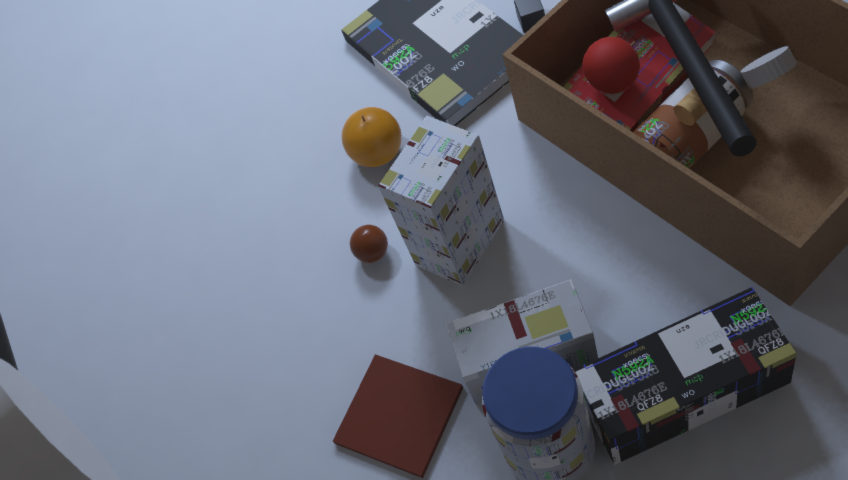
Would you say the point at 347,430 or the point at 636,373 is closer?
the point at 636,373

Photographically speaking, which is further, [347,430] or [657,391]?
[347,430]

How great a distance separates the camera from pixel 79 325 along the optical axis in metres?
1.240

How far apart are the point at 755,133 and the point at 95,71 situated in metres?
0.867

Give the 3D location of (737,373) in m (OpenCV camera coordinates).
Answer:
(0.286, 0.122, 0.965)

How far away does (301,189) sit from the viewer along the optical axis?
1.268 m

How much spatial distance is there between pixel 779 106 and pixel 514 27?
0.338 m

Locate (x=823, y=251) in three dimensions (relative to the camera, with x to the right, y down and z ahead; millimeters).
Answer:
(388, 11, 1028)

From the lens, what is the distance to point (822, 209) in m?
1.103

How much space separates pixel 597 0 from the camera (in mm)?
1209

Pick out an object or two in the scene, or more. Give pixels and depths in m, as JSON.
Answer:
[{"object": "box", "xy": [520, 327], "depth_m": 1.032}, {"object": "ball", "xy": [368, 243], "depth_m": 1.162}]

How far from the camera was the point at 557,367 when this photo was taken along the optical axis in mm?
917

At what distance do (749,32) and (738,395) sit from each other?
0.464 meters

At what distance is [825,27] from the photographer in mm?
1126

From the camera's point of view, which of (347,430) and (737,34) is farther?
(737,34)

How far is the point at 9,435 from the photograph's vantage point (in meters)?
0.475

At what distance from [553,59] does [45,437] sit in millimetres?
857

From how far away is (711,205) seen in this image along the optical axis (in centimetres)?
103.2
